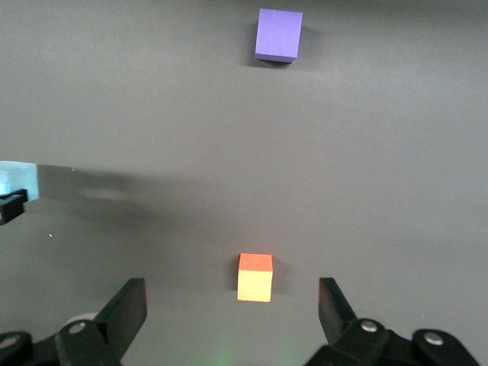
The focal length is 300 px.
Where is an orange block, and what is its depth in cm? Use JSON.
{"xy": [255, 278], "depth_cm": 51.2}
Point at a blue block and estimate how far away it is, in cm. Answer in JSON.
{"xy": [17, 175], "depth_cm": 47.5}
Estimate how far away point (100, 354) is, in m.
0.089
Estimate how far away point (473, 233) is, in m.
0.536
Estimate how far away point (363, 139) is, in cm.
50.1
